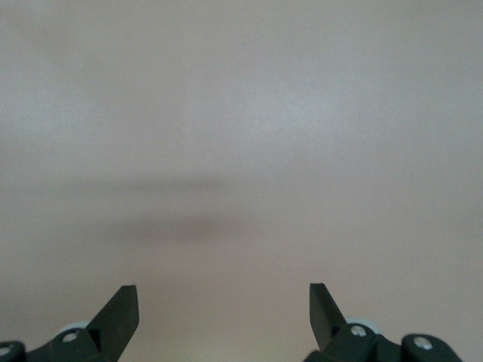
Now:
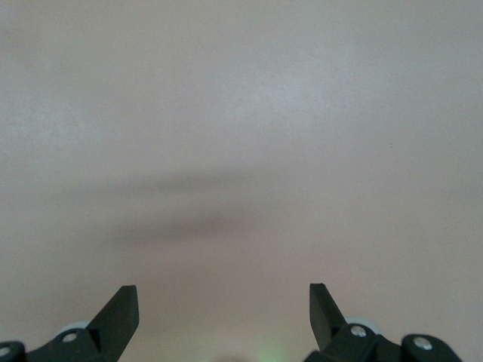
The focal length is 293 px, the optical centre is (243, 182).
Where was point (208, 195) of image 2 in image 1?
[225, 209]
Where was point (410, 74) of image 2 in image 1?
[436, 108]
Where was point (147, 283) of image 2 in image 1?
[153, 293]
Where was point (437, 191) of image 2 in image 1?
[453, 225]
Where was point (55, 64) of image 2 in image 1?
[86, 64]
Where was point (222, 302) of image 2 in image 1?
[227, 319]
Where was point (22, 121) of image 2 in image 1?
[45, 117]
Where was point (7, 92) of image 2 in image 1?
[34, 87]
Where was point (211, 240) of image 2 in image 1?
[223, 255]
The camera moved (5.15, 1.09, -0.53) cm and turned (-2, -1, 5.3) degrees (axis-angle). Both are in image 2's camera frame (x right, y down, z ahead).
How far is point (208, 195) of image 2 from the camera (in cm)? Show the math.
In image 1: (225, 209)
Lens distortion: small
With the camera's turn undone = (225, 209) rotated by (2, 1, -5.3) degrees = (232, 200)
Disparity in x = 232 - 208 = 24 px
Pixels from centre = 232 - 243 = -11 px
Depth = (focal length * move right - pixels from centre * move ahead) / disparity = (293 * 5.15 - (-11) * (-0.53)) / 24 = (1508.95 - 5.83) / 24 = 1503.12 / 24 = 62.6 cm
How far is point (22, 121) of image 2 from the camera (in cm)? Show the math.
In image 1: (45, 117)
Lens distortion: small
With the camera's turn undone = (45, 117) rotated by (2, 1, -5.3) degrees = (45, 125)
Disparity in x = 45 - 22 = 23 px
Pixels from centre = 45 - 243 = -198 px
Depth = (focal length * move right - pixels from centre * move ahead) / disparity = (293 * 5.15 - (-198) * (-0.53)) / 23 = (1508.95 - 104.94) / 23 = 1404.01 / 23 = 61.0 cm
